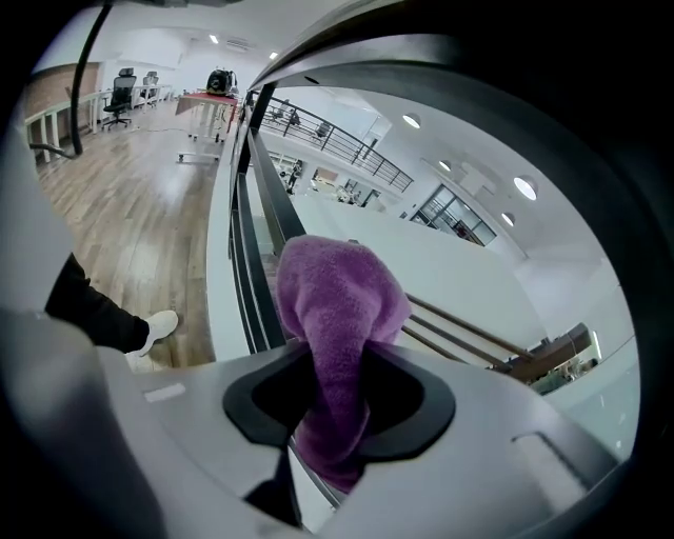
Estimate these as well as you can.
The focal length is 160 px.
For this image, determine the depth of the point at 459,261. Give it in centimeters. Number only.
117.1

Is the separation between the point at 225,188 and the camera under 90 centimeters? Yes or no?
no

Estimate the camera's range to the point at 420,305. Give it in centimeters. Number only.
141.0

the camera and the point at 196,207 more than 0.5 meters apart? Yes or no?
yes

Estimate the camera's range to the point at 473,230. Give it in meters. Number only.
5.307

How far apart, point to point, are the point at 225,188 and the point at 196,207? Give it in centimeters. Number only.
29.7

